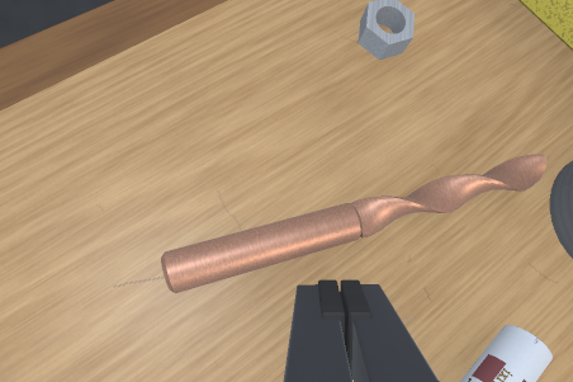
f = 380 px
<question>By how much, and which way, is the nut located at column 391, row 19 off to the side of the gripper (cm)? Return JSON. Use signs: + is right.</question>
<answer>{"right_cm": 2}</answer>
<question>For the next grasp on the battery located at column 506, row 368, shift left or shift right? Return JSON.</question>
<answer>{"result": "right"}</answer>
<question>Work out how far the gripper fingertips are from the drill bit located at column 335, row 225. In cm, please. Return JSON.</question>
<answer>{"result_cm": 2}</answer>
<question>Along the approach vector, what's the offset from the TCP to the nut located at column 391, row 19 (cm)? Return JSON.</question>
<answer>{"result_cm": 5}</answer>
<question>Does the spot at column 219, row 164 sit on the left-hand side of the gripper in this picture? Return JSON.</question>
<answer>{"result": true}</answer>
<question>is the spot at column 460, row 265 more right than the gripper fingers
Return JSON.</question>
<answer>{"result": true}</answer>
